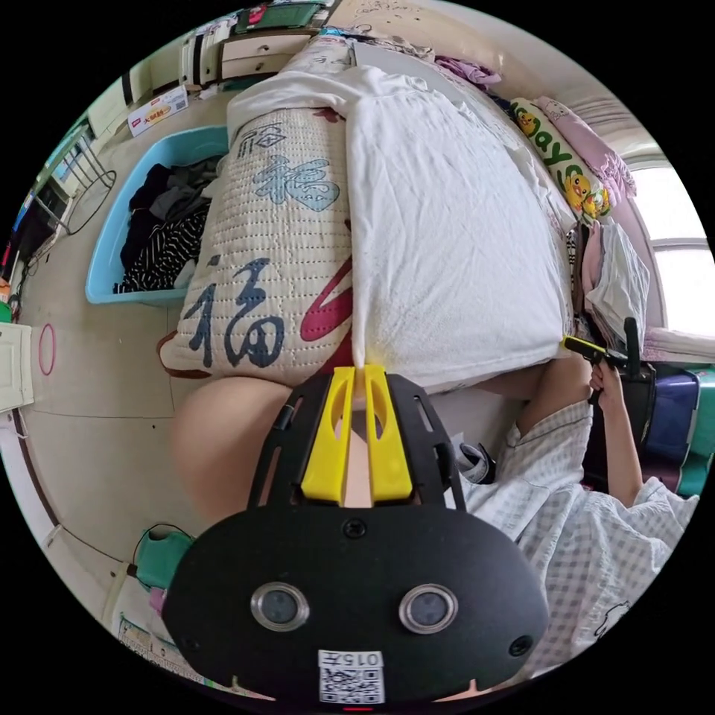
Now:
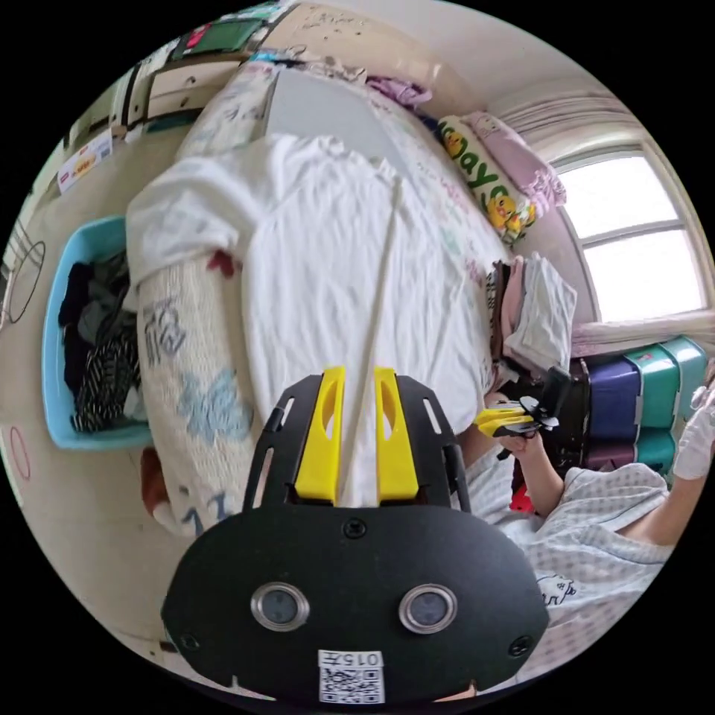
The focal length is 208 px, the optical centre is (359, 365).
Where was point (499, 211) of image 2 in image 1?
[575, 189]
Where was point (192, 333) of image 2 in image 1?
[292, 137]
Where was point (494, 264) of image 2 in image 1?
[573, 226]
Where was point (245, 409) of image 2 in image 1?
[329, 189]
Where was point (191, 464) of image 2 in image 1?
[237, 227]
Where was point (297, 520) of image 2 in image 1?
on the gripper
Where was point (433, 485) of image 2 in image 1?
on the gripper
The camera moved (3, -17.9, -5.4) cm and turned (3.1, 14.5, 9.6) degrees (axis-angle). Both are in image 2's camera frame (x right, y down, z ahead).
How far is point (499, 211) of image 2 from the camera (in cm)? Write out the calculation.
Match in image 1: (575, 189)
Lens distortion: too large to triangulate
Depth by eye ≈ 74.8 cm
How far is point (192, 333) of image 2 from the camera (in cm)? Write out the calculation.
Match in image 1: (292, 137)
Lens distortion: too large to triangulate
Depth by eye ≈ 16.9 cm
